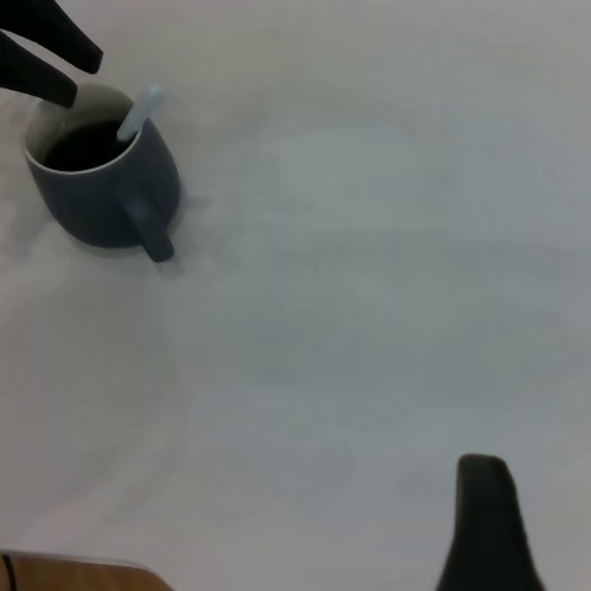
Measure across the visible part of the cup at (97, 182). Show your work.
Real span ≈ 9.2 cm
Edges: (47, 204), (168, 152)
Apparent span = √((168 − 47)² + (204 − 152)²) = 132 px
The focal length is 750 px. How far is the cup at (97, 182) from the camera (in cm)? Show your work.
Distance from the camera = focal length × real span ÷ apparent span = 750 × 9.2 ÷ 132 = 52.3 cm
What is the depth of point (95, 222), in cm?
53.8
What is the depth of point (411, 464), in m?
0.48
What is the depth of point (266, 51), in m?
0.66
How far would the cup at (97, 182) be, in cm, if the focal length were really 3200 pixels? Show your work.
Distance from the camera = focal length × real span ÷ apparent span = 3200 × 9.2 ÷ 132 = 223.0 cm
